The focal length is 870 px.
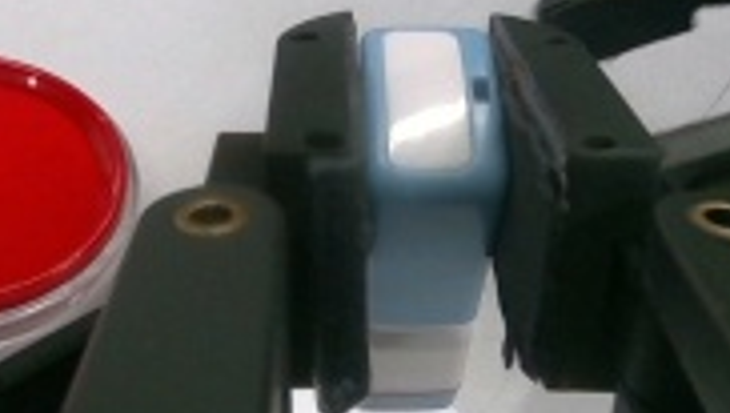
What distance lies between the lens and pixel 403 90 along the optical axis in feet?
0.331

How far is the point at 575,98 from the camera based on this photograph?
0.299ft

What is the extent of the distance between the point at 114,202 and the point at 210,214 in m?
0.125

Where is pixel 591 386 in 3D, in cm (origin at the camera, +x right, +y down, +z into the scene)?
(2.4, 1.9, 9.4)

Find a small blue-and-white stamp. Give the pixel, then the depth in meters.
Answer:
[427,190], 0.096 meters

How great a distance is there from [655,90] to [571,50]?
22.9 cm

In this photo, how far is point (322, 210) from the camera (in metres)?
0.083

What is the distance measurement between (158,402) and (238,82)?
0.678 ft

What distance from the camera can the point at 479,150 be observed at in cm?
9.7

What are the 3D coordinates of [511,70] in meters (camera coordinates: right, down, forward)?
(0.017, -0.016, 0.099)

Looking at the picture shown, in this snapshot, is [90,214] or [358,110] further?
[90,214]

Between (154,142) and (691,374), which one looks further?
(154,142)

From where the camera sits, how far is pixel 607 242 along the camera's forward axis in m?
0.085

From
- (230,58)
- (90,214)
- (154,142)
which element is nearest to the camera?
(90,214)

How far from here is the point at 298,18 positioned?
285 mm

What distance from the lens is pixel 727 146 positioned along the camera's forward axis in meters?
0.176

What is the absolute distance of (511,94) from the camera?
0.323 ft
